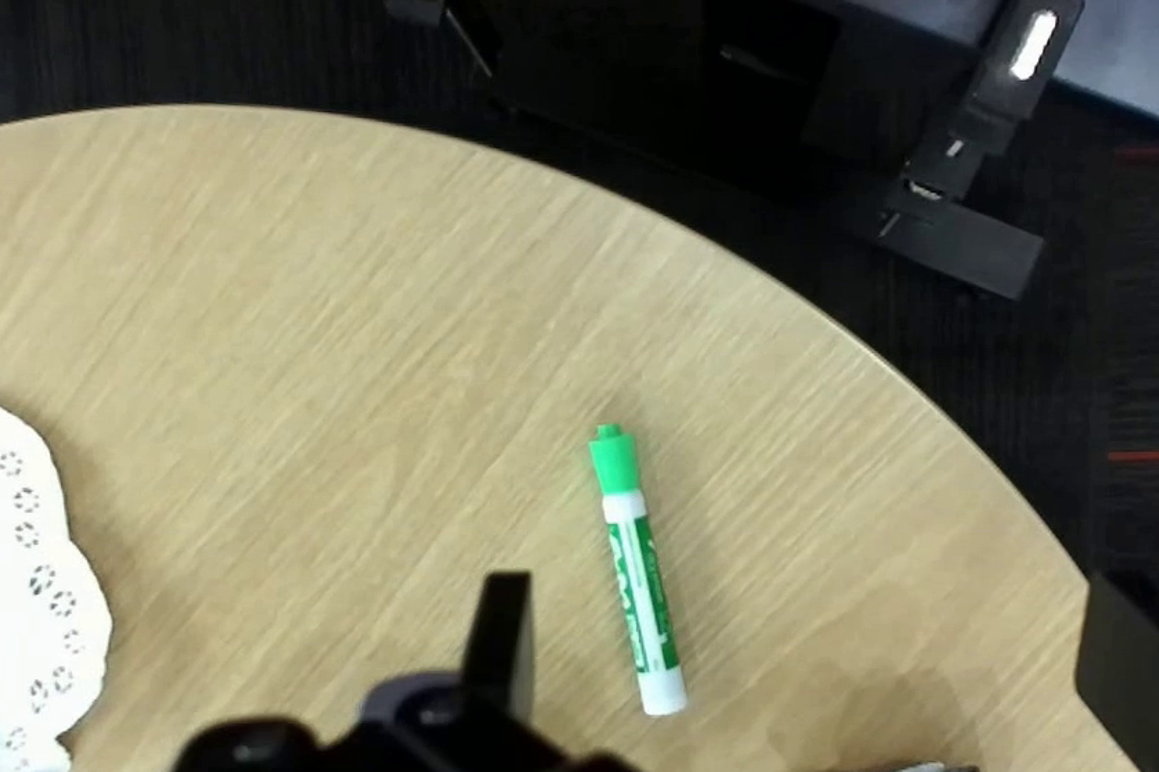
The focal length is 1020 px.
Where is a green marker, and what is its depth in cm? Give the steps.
Position in the image: (613, 446)
Endpoints: (607, 426), (666, 714)
Span in the image = √((666 − 607)² + (714 − 426)²) = 294 px
Real span ≈ 11.8 cm
Distance = focal length × real span ÷ span in the image = 1020 × 11.8 ÷ 294 = 40.9 cm
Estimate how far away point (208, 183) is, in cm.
40.7
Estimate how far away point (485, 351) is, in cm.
40.8
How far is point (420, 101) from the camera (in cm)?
111.7
